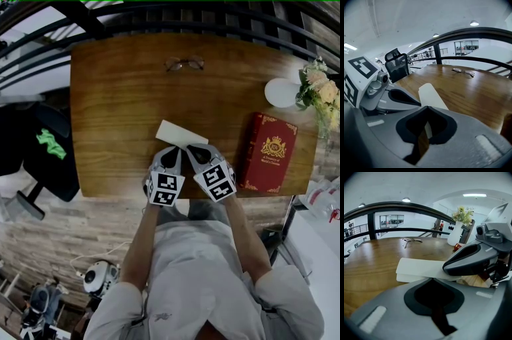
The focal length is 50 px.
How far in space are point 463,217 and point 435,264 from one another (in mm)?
396

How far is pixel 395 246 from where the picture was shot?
0.761ft

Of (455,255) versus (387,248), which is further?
(387,248)

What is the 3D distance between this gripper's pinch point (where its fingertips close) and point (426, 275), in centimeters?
2.2

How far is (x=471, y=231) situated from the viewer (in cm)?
89.5

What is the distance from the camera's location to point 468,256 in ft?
0.237

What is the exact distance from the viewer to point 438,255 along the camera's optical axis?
230 mm

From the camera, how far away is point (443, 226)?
10.839 feet

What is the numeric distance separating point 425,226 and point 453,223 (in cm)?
159.4

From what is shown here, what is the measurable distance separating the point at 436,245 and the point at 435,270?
22.0 centimetres

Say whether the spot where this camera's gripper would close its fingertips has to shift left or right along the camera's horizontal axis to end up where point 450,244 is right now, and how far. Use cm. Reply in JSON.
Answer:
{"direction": "right", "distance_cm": 17.8}

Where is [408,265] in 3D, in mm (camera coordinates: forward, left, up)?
(125, 52, -25)

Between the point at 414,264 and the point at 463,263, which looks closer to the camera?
the point at 463,263

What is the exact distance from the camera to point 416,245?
0.278 meters

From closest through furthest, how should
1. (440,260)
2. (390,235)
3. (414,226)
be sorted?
1. (440,260)
2. (390,235)
3. (414,226)

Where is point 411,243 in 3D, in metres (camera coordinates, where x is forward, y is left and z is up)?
(0.291, 0.099, 0.078)

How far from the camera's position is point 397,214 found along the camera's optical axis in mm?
3583

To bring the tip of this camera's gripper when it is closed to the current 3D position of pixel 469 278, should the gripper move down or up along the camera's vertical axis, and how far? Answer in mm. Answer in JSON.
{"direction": "down", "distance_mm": 34}

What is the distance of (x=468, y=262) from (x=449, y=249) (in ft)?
0.880

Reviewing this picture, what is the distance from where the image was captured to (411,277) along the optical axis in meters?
0.112

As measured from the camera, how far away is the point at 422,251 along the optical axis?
0.234m

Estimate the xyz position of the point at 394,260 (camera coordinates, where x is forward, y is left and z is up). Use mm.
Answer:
(157, 116, -16)

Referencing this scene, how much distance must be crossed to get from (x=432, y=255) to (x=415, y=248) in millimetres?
95

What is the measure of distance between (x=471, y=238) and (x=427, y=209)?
3.151 metres

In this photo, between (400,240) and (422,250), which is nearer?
(422,250)

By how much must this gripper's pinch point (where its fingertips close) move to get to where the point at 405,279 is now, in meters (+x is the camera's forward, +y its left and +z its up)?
(0.004, 0.072, -0.006)

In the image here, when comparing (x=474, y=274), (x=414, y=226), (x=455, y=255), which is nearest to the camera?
(x=474, y=274)
